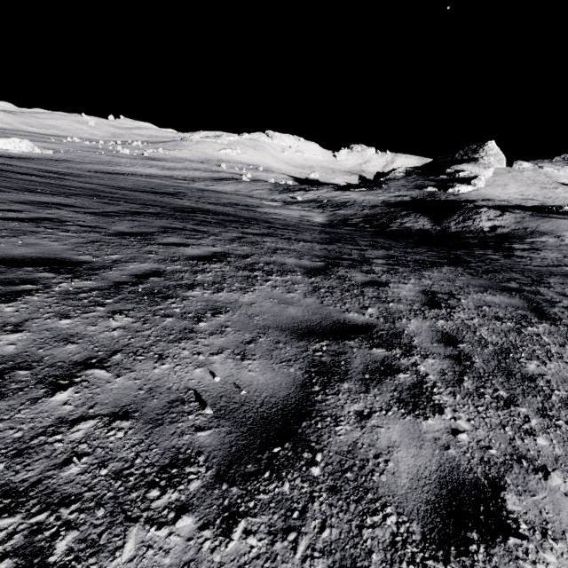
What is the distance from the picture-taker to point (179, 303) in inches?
133

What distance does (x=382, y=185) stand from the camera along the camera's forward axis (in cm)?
5278

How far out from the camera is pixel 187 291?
12.3ft

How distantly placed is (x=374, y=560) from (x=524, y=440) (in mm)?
1637

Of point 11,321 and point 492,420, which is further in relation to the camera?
point 11,321

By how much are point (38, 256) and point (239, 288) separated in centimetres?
289

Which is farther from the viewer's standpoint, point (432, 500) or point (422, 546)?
point (432, 500)

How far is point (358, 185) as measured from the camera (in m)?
60.8

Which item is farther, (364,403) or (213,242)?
(213,242)

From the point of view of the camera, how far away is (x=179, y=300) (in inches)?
136

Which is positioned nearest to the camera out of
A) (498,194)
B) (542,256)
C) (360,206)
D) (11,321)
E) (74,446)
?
(74,446)

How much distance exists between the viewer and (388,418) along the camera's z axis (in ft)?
7.02

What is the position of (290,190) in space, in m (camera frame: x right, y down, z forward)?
(1.11, -15.66, 47.50)

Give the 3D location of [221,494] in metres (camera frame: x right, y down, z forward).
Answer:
(-0.32, 1.08, 1.46)

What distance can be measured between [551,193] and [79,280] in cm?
6889

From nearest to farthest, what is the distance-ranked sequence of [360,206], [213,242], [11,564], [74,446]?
[11,564] → [74,446] → [213,242] → [360,206]

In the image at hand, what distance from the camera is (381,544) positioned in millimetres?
1357

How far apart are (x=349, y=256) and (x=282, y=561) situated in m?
6.99

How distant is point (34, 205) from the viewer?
7.46 metres

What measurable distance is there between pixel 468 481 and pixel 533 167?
87.5 metres

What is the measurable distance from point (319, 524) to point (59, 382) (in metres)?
1.88

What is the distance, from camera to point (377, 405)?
88.9 inches

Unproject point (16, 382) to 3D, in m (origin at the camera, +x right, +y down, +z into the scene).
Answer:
(-1.79, 0.66, 1.90)
